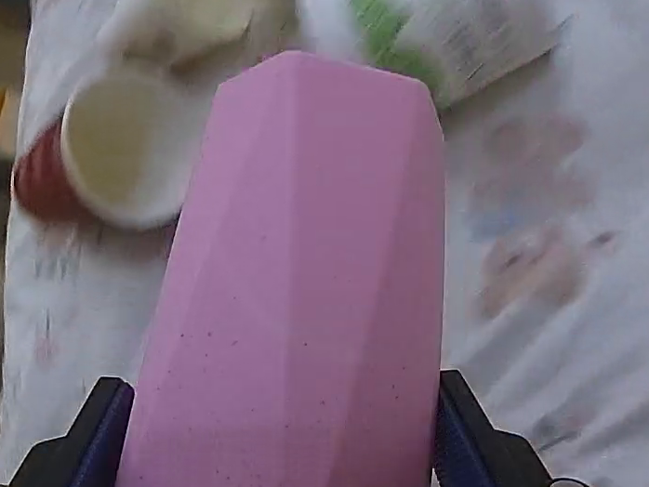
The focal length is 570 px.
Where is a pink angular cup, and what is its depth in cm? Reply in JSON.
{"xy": [283, 415], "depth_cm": 8.7}
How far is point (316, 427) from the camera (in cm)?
8.8
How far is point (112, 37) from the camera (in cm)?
32.6
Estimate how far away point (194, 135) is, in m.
0.319
